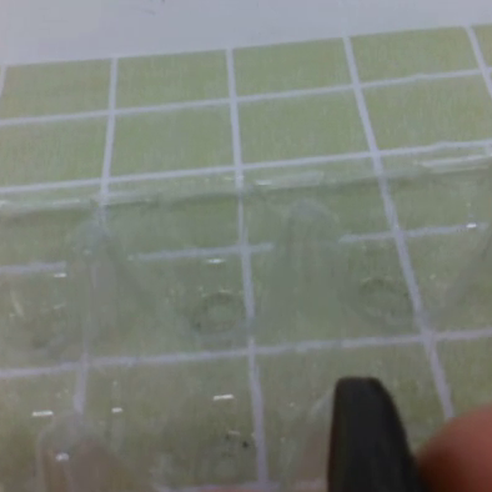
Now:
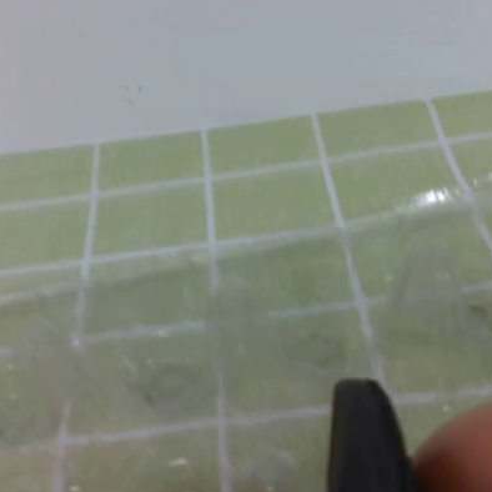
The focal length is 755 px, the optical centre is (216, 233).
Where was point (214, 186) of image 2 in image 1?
[239, 108]
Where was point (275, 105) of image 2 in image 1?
[306, 25]
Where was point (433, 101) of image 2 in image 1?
[473, 28]
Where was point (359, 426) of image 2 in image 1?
on the gripper
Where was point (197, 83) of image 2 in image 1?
out of view
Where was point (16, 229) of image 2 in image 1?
[30, 144]
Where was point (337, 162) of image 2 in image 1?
[371, 89]
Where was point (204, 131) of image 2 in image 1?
[229, 50]
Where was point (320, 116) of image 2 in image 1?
[352, 40]
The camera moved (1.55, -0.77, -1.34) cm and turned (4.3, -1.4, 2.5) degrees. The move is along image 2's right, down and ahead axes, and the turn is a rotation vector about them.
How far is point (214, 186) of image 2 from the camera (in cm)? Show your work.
Same point in image 1: (239, 108)
Lens distortion: small
With the camera's turn undone = (239, 108) rotated by (-4.3, 1.4, -2.5) degrees = (253, 164)
Disparity in x = 253 - 214 = 39 px
Pixels from centre = 253 - 216 = 37 px
Depth = (focal length · move right - pixels from centre · move ahead) / disparity = (755 · 1.55 - 37 · (-1.34)) / 39 = (1170.25 - (-49.58)) / 39 = 1219.83 / 39 = 31.3 cm
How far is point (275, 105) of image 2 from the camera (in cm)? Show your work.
Same point in image 1: (306, 25)
Lens distortion: small
With the camera's turn undone = (306, 25) rotated by (-4.3, 1.4, -2.5) degrees = (315, 80)
Disparity in x = 315 - 275 = 40 px
Pixels from centre = 315 - 216 = 99 px
Depth = (focal length · move right - pixels from centre · move ahead) / disparity = (755 · 1.55 - 99 · (-1.34)) / 40 = (1170.25 - (-132.66)) / 40 = 1302.91 / 40 = 32.6 cm
